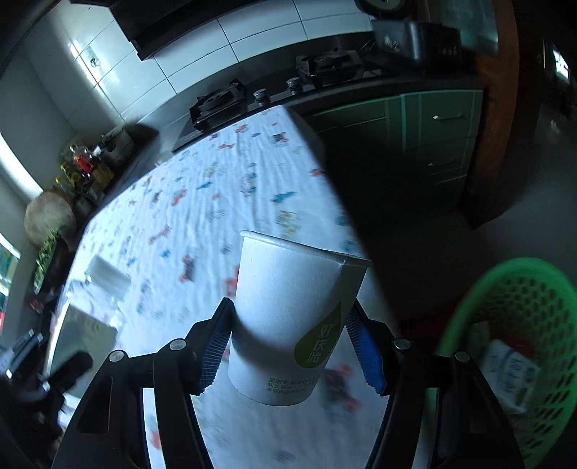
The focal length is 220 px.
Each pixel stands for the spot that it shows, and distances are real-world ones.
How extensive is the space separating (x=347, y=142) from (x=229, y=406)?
65.2 centimetres

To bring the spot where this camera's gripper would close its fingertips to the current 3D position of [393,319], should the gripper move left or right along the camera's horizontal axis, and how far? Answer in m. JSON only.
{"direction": "right", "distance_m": 0.085}

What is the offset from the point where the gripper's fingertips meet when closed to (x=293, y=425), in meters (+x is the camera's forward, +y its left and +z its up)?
(0.005, -0.003, -0.106)

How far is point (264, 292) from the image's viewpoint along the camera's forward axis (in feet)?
0.28

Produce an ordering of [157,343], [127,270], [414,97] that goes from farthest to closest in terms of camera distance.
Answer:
[414,97] > [127,270] > [157,343]

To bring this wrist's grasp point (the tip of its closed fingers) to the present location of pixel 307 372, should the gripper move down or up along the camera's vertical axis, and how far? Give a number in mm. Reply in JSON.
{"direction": "down", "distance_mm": 23}

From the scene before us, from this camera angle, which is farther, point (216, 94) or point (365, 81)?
point (216, 94)

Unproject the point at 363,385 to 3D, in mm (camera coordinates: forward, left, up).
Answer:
(138, -58, -106)

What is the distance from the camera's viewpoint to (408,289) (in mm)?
847

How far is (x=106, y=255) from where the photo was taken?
373 mm

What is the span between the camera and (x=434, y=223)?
3.122 feet

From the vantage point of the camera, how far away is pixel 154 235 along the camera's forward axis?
12.99 inches

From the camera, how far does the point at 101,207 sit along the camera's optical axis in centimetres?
62.3

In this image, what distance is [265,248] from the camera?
86mm

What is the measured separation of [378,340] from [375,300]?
99 millimetres

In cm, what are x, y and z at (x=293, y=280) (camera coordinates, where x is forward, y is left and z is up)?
(8.2, -0.2, -1.3)

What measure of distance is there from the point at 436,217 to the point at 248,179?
3.356 ft

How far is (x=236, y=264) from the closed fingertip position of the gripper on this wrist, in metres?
0.12

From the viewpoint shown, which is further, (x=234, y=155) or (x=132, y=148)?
(x=132, y=148)

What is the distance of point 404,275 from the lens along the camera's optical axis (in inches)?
34.75

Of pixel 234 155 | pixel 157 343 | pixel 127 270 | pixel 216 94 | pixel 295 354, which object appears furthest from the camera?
pixel 216 94

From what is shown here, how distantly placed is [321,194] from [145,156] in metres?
0.81

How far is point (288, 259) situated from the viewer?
0.268ft

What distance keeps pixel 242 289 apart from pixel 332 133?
580mm

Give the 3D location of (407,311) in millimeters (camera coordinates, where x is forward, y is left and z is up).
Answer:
(804, -503, -273)

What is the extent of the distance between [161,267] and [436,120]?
2.729 feet

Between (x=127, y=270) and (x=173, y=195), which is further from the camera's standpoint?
(x=173, y=195)
